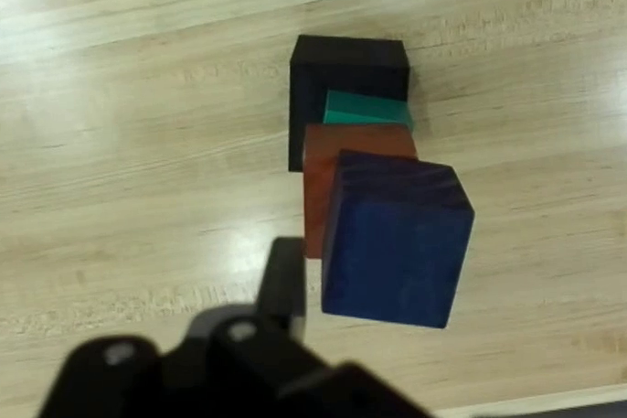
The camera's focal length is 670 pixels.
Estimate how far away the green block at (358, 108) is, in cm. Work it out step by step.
Physical size ~ 4.5 cm
Opposite edges: (325, 106), (408, 112)
Apparent size = sqrt((408 - 325)**2 + (112 - 106)**2) = 83 px
Depth = focal length * physical size / apparent size = 670 * 4.5 / 83 = 36.3 cm
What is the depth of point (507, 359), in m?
0.530
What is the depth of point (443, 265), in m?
0.238
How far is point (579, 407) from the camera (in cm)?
55.1
